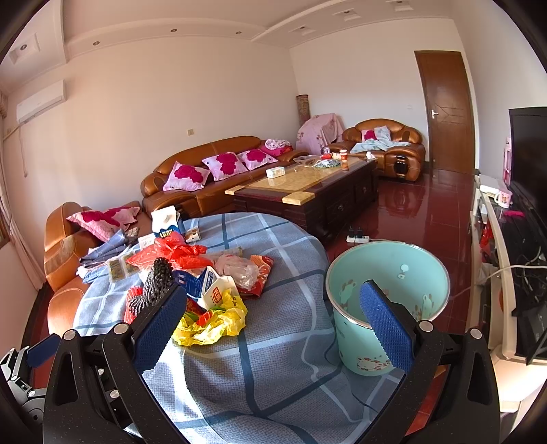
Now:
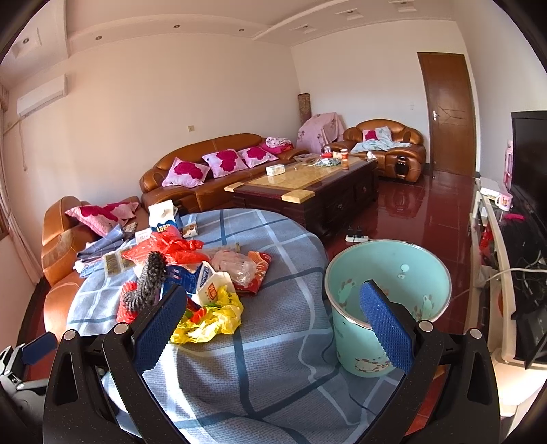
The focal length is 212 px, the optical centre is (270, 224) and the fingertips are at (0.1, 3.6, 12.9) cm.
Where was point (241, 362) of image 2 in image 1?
[246, 363]
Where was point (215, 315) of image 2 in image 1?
[220, 318]
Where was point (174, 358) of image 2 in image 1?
[181, 360]
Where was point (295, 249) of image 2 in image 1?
[296, 252]
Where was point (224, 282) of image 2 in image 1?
[228, 286]
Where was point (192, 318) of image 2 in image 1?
[198, 321]
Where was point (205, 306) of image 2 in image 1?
[210, 309]
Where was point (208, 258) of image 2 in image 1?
[212, 263]
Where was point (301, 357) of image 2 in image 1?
[303, 357]
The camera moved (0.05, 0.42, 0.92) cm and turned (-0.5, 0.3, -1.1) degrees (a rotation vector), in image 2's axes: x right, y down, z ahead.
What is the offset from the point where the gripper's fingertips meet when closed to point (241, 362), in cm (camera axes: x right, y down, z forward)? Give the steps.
Match in image 1: (246, 363)
Lens distortion: too large to triangulate
Depth ≈ 19.4 cm
Right of the camera ≈ -3.1 cm
Down from the camera ≈ 15.2 cm
Offset = (right, down, depth) - fingertips = (-3.1, 15.2, 19.4) - (0.1, 3.6, 12.9) = (-3.2, 11.6, 6.5) cm
Between the fingers? no
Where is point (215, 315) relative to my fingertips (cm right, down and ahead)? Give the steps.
Match in image 1: (220, 318)
Lens distortion: small
Corrected for the turn = (220, 318) rotated by (0.5, -0.3, 1.1) degrees = (217, 315)
Parallax in x = 217 - 215 = 2 px, too small to triangulate
Depth ≈ 22.0 cm
Right of the camera ≈ -6.3 cm
Down from the camera ≈ 10.4 cm
Offset = (right, down, depth) - fingertips = (-6.3, 10.4, 22.0) - (0.1, 3.6, 12.9) = (-6.4, 6.8, 9.1) cm
Between the fingers? no
